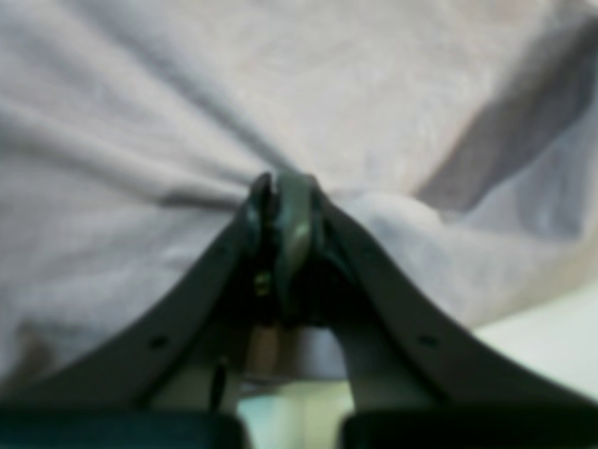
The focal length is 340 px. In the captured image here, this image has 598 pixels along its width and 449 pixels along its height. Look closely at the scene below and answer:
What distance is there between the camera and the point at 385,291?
71 millimetres

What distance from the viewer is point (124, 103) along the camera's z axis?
0.122 meters

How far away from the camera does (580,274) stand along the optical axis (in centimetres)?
13.6

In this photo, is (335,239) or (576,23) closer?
(335,239)

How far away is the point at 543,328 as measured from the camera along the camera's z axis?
0.136 meters

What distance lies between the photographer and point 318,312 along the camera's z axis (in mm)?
100

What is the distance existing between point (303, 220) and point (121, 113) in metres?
0.081

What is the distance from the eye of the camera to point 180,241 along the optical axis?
0.118 m

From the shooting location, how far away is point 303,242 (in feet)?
0.296

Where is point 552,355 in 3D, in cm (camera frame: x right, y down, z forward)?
(10.1, 5.2, 13.5)

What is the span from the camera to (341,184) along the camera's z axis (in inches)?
4.93

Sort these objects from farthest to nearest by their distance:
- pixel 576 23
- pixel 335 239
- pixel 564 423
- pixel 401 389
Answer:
pixel 576 23, pixel 335 239, pixel 401 389, pixel 564 423

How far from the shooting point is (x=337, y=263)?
84mm

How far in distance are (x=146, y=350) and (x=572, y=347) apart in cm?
15.9

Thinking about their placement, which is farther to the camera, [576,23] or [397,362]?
[576,23]

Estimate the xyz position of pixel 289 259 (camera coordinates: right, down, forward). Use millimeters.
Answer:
(-2, 9, 90)

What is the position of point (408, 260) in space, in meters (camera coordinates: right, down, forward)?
(0.039, 0.013, 0.121)

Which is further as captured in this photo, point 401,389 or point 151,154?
point 151,154

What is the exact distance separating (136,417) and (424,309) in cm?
5.2

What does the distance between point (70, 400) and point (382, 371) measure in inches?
2.04

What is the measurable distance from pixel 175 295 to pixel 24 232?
0.252 ft

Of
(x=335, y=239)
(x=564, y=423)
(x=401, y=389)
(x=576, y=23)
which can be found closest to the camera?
(x=564, y=423)

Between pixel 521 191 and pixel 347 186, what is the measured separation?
72mm
